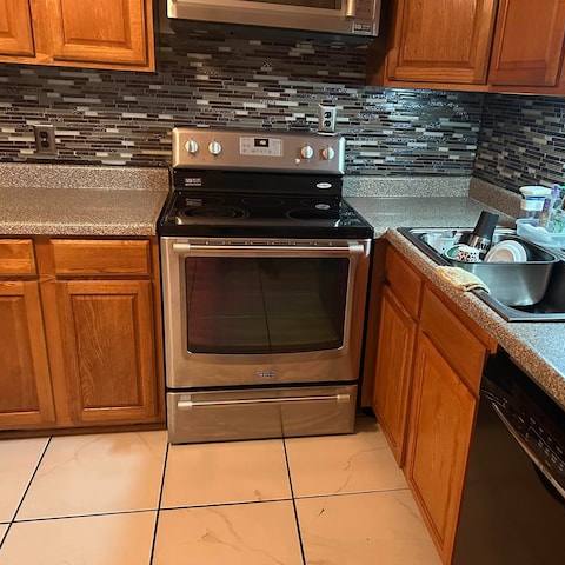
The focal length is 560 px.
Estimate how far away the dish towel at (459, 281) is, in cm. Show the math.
Opposite edges: (437, 266), (488, 293)
Physical span ≈ 14.8 cm
Span in the image = √((488 - 437)² + (293 - 266)²) = 58 px
Distance = focal length · physical span / span in the image = 560 · 14.8 / 58 = 142.9 cm
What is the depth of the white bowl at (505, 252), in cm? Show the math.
Opposite edges: (484, 257), (527, 257)
Physical span ≈ 13.4 cm
Span in the image = 527 - 484 = 43 px
Distance = focal length · physical span / span in the image = 560 · 13.4 / 43 = 174.5 cm
